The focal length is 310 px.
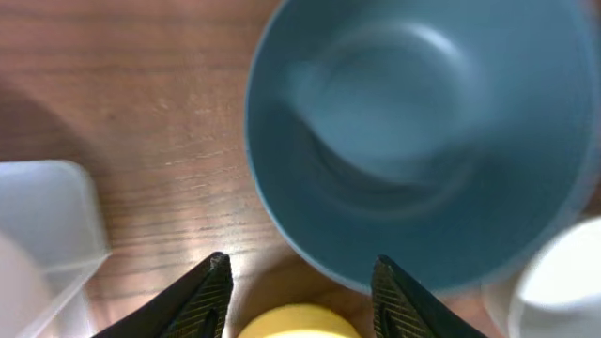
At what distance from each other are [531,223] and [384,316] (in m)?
0.117

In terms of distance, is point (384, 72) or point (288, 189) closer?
point (288, 189)

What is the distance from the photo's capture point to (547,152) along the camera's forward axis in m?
0.156

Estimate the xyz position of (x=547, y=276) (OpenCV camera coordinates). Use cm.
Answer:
(18.3, 8.0, 22.1)

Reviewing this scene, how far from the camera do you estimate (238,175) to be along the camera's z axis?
195 millimetres

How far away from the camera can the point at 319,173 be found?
0.632 ft

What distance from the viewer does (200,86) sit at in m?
0.185

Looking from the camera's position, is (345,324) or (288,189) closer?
(288,189)

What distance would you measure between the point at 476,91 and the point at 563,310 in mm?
181

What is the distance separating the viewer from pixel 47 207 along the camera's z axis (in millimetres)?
183

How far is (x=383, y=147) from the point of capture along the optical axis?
198 mm

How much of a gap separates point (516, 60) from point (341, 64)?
9.5 centimetres

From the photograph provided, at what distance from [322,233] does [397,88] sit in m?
0.103

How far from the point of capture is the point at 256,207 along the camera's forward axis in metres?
0.199

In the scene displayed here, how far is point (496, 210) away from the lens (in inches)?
6.59

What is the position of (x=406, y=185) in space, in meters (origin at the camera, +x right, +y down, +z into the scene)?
(0.071, 0.012, 0.201)

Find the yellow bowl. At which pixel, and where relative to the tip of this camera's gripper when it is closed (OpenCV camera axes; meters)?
(300, 323), offset (0.002, 0.059, 0.089)
